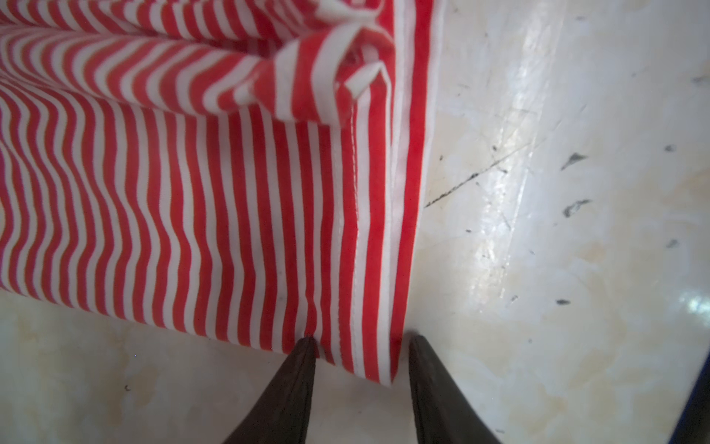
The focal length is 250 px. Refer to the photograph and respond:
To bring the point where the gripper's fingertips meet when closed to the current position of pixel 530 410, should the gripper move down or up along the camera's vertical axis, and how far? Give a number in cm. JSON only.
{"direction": "down", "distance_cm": 1.9}

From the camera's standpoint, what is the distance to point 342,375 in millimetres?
105

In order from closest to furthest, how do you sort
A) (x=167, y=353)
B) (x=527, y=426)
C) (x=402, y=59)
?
1. (x=402, y=59)
2. (x=527, y=426)
3. (x=167, y=353)

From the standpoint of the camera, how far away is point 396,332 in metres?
0.096

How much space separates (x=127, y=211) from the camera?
0.327 feet

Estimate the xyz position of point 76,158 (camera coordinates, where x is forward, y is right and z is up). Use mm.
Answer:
(97, -110, 21)

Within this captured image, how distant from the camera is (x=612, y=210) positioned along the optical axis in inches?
3.12

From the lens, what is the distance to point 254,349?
0.361 feet

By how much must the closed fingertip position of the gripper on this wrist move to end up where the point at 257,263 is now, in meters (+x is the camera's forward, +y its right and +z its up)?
(0.002, -0.038, 0.034)

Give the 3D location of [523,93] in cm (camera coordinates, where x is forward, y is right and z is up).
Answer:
(7.8, 5.2, 3.6)

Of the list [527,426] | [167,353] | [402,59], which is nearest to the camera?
[402,59]

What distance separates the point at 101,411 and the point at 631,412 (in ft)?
0.792

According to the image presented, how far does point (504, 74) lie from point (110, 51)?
12.5 centimetres

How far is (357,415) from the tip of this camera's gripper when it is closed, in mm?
33

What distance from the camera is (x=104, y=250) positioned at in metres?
0.104

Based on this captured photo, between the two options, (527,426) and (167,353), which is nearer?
(527,426)

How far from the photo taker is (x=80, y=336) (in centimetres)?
12.6

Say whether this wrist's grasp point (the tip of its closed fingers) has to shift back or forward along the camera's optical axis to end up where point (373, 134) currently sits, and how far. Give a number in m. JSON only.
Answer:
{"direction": "back", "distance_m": 0.019}

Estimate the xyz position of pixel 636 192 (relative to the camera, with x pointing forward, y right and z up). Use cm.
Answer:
(7.7, 8.8, 0.7)

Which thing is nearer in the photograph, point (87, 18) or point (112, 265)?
point (87, 18)

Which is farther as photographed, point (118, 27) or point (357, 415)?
point (357, 415)

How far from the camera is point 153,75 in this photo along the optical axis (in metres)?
0.077

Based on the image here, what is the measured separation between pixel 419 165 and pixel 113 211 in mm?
122

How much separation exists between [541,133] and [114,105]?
5.88 inches

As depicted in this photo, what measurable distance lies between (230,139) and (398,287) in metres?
0.079

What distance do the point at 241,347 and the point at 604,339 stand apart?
0.141 meters

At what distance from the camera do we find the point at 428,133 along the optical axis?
0.266 ft
